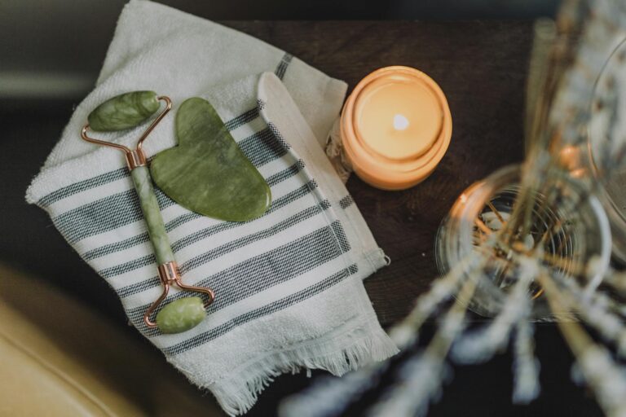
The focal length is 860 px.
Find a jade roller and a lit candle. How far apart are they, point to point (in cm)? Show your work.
Jade roller: at (149, 205), depth ≈ 50.2 cm
Lit candle: at (396, 127), depth ≈ 50.0 cm
Difference in the image plane ≈ 15.1 cm
Depth difference = 50.2 − 50.0 = 0.2 cm
Total distance = √(difference in the image plane² + depth difference²) = √(15.1² + 0.2²) = 15.1 cm
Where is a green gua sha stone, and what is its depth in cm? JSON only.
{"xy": [209, 168], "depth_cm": 50.7}
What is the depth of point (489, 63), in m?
0.532
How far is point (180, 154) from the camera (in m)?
0.508
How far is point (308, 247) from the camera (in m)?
0.508
